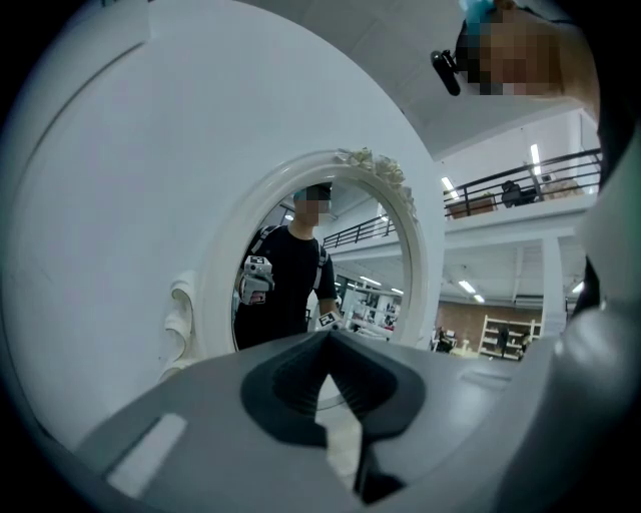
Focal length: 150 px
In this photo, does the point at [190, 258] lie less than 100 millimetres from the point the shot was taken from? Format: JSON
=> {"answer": false}
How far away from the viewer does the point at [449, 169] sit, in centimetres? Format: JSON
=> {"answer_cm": 324.8}
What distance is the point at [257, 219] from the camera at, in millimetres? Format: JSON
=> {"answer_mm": 219}
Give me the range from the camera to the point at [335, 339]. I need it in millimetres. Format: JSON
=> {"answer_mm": 96}
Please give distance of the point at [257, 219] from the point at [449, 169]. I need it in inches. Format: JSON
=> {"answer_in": 211.0}
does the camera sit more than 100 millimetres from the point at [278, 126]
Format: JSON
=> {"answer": true}
